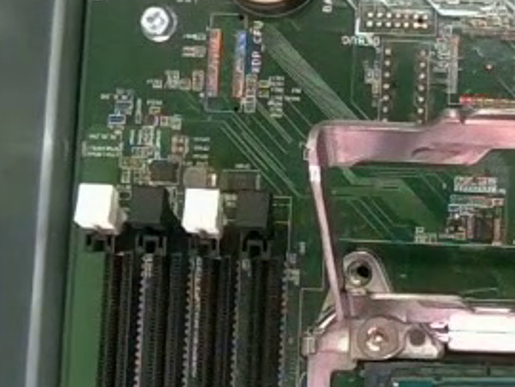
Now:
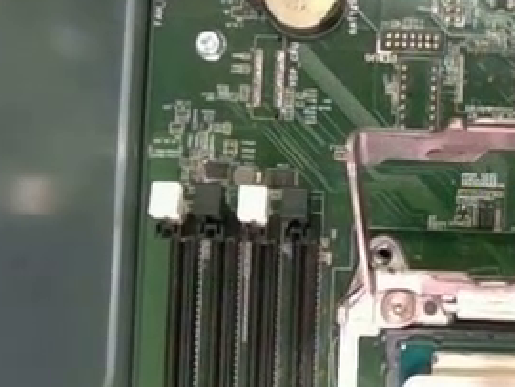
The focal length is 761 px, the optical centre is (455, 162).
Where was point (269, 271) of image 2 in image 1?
[224, 292]
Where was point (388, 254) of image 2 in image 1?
[367, 272]
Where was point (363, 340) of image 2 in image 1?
[336, 375]
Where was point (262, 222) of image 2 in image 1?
[213, 233]
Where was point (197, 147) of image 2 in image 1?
[140, 144]
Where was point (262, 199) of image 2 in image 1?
[213, 205]
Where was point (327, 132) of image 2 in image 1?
[295, 127]
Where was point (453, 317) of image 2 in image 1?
[444, 348]
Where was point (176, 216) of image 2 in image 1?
[109, 225]
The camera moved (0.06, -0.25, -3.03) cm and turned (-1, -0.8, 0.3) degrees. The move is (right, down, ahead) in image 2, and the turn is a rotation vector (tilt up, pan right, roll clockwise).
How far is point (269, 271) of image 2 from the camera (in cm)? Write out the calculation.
In image 1: (224, 292)
Lens distortion: small
With the camera's turn undone = (224, 292) rotated by (1, 0.8, -0.3) degrees = (237, 279)
Shift in x = 237 − 269 = -32 px
Pixels from centre = 237 − 455 = -218 px
Depth = (focal length × move right − pixels from centre × move ahead) ÷ shift = (761 × 0.06 − (-218) × (-3.03)) ÷ (-32) = (45.66 − 660.54) ÷ (-32) = -614.88 ÷ (-32) = 19.2 cm
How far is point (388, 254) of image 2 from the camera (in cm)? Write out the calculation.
In image 1: (367, 272)
Lens distortion: small
With the camera's turn undone = (367, 272) rotated by (1, 0.8, -0.3) degrees = (378, 259)
Shift in x = 378 − 388 = -10 px
Pixels from centre = 378 − 455 = -77 px
Depth = (focal length × move right − pixels from centre × move ahead) ÷ shift = (761 × 0.06 − (-77) × (-3.03)) ÷ (-10) = (45.66 − 233.31) ÷ (-10) = -187.65 ÷ (-10) = 18.8 cm
